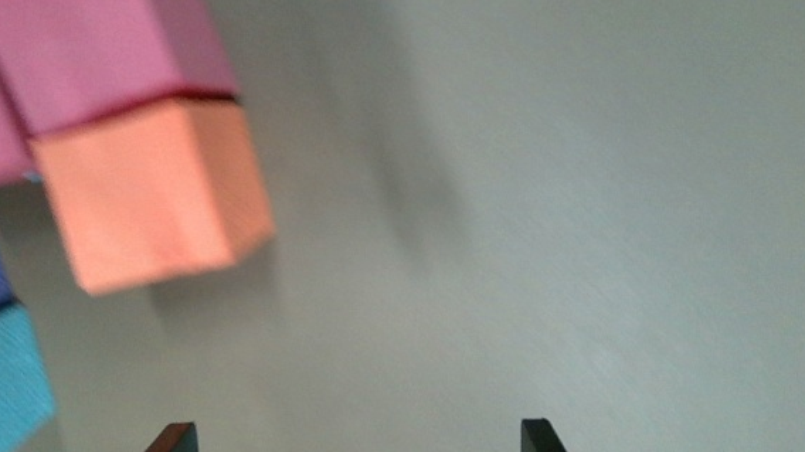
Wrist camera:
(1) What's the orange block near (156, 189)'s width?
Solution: 8.3 centimetres
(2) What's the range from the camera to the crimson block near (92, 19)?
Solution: 18.9 centimetres
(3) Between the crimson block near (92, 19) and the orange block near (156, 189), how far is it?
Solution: 6.2 centimetres
